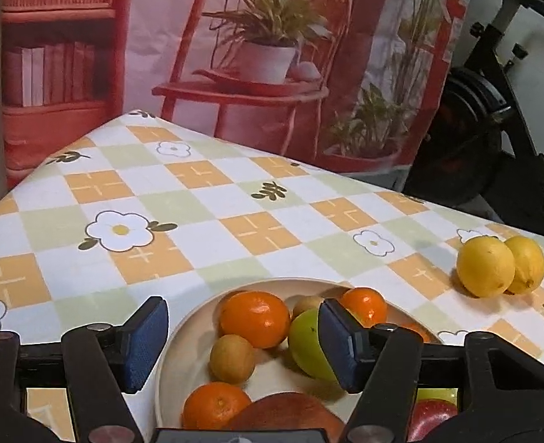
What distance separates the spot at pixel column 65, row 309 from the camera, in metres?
0.264 metres

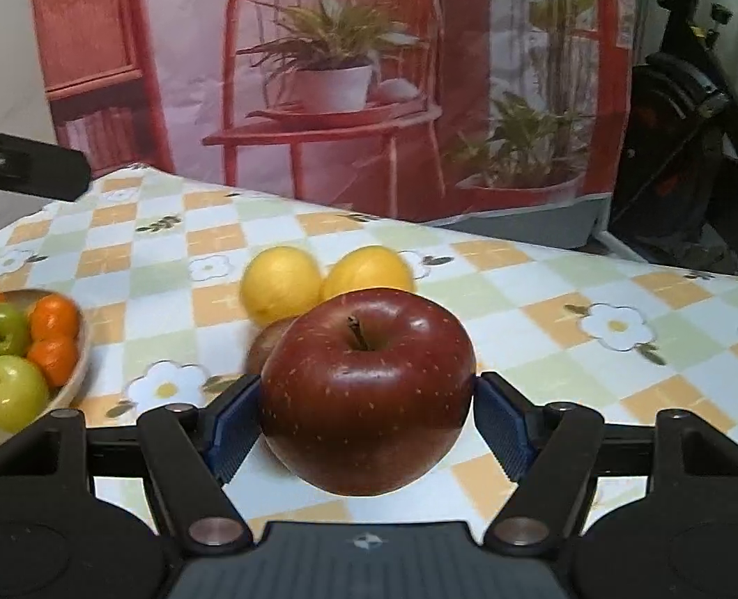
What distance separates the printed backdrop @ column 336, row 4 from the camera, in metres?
0.809 metres

